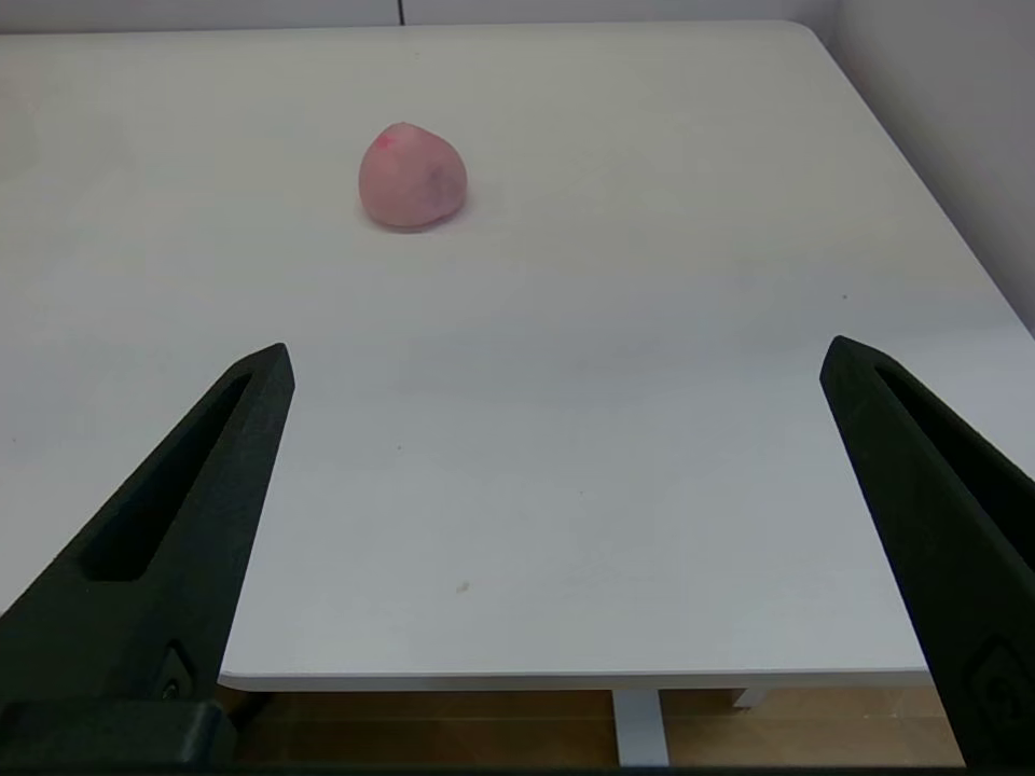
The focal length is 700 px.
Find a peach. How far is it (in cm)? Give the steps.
Location: (413, 175)
Endpoints: (358, 177), (467, 177)
Apparent size = 467 - 358 = 109 px
Actual size ≈ 6.5 cm
Distance from the camera = focal length · actual size / apparent size = 700 · 6.5 / 109 = 41.7 cm
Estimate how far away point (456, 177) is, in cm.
42.1
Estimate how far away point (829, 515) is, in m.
0.288
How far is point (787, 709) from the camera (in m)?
0.855
